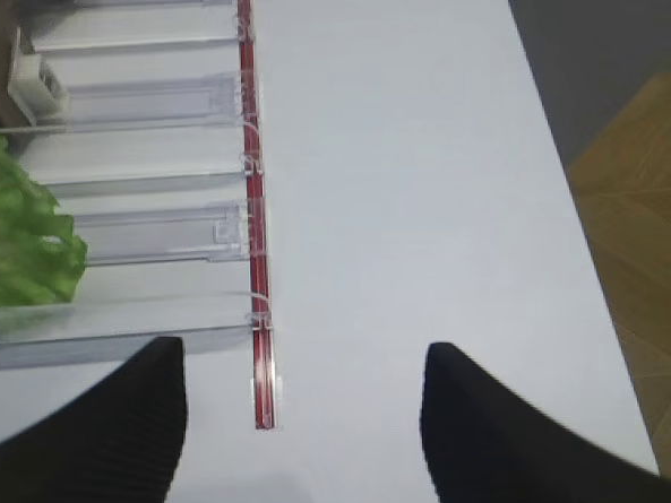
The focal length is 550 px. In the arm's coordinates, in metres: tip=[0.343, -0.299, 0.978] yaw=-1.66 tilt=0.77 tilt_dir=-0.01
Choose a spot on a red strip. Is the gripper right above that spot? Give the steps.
Red strip: at (265, 372)
Where the gripper would land: (333, 431)
Gap right in the image ≈ -0.037 m
Gap up in the image ≈ 0.031 m
Image right, in the arm's axes = (cos(yaw), sin(yaw)) = (cos(-1.66), sin(-1.66)) = (-0.089, -0.996)
Image up, in the arm's axes = (-sin(yaw), cos(yaw)) = (0.996, -0.089)
Move = gap right × image right + gap up × image up = -0.037 × (-0.089, -0.996) + 0.031 × (0.996, -0.089) = (0.034, 0.034) m
Target = tip + move = (0.343, -0.299) + (0.034, 0.034) = (0.377, -0.265) m
Distance to move = √(0.034² + 0.034²) = 0.048 m
Lined up (within 0.02 m)? 0.048 ≥ 0.02, so no
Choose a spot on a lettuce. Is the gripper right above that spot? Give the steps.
Lettuce: at (23, 257)
Where the gripper would land: (333, 431)
Gap right in the image ≈ -0.154 m
Gap up in the image ≈ 0.080 m
Image right, in the arm's axes = (cos(yaw), sin(yaw)) = (cos(-1.66), sin(-1.66)) = (-0.089, -0.996)
Image up, in the arm's axes = (-sin(yaw), cos(yaw)) = (0.996, -0.089)
Move = gap right × image right + gap up × image up = -0.154 × (-0.089, -0.996) + 0.080 × (0.996, -0.089) = (0.093, 0.146) m
Target = tip + move = (0.343, -0.299) + (0.093, 0.146) = (0.436, -0.153) m
Distance to move = √(0.093² + 0.146²) = 0.173 m
Lined up (within 0.02 m)? 0.173 ≥ 0.02, so no
